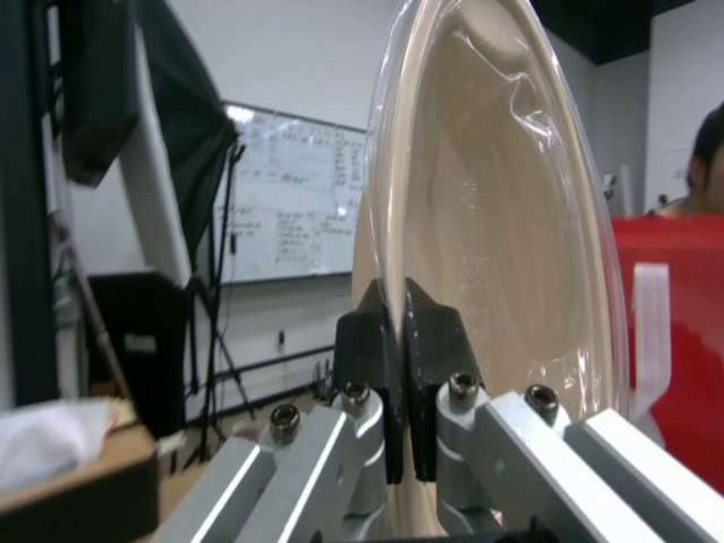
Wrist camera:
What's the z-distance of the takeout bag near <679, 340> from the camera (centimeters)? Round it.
32
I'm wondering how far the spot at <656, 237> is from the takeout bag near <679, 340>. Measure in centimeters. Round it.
7
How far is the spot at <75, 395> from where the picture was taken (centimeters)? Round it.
132
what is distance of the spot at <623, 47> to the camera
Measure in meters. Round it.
4.74
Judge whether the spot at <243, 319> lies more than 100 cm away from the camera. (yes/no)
yes
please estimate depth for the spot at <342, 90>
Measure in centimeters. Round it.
289
